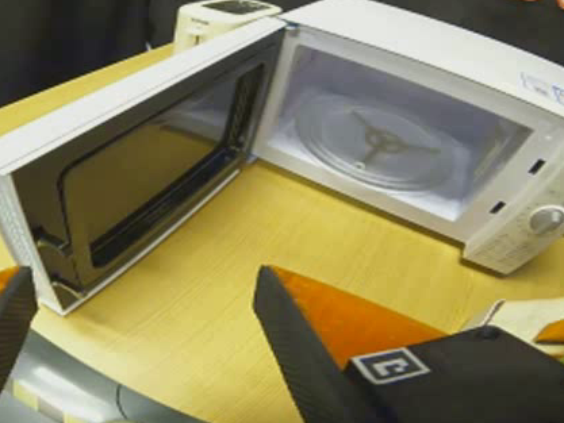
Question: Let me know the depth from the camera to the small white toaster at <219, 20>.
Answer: 61.4 cm

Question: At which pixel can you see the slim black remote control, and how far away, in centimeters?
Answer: I don't see the slim black remote control anywhere in the frame.

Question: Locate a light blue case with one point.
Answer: I don't see a light blue case.

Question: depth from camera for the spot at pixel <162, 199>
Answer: 40.5 cm

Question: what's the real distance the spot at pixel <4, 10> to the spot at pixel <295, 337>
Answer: 77.4 cm

